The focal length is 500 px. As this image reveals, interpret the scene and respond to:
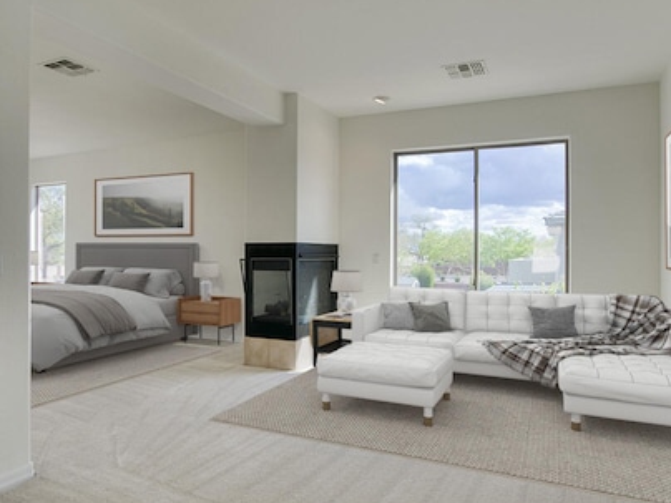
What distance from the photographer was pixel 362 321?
4.86m

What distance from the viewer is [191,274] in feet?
23.5

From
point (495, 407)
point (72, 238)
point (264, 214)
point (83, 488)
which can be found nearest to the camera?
point (83, 488)

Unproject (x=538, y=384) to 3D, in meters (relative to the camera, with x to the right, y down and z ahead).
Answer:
(1.79, 1.17, 4.45)

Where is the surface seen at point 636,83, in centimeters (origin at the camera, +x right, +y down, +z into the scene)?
(296, -165, 496)

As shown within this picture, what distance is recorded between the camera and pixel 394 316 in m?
5.07

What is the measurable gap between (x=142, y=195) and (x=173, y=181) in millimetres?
658

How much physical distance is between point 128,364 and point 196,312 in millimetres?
1337

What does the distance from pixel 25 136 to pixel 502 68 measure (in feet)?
12.5

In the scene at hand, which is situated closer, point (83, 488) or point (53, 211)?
point (83, 488)

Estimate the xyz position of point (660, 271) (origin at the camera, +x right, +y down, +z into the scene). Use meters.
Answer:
(3.16, 0.19, 4.91)

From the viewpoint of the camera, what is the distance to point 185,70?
388 cm

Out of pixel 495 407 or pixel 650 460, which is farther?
pixel 495 407

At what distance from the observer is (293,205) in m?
5.24

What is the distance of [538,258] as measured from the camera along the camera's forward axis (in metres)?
5.50

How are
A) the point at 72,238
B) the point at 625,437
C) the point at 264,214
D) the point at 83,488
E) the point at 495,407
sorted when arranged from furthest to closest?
the point at 72,238 → the point at 264,214 → the point at 495,407 → the point at 625,437 → the point at 83,488

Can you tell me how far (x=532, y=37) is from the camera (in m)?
3.88

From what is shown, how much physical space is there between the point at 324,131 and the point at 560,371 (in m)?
3.67

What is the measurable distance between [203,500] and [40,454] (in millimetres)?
1232

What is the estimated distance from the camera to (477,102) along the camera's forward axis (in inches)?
220

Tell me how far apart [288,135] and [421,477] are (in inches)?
144

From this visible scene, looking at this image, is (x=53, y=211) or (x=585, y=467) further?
(x=53, y=211)

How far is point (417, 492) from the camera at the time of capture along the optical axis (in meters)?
2.51
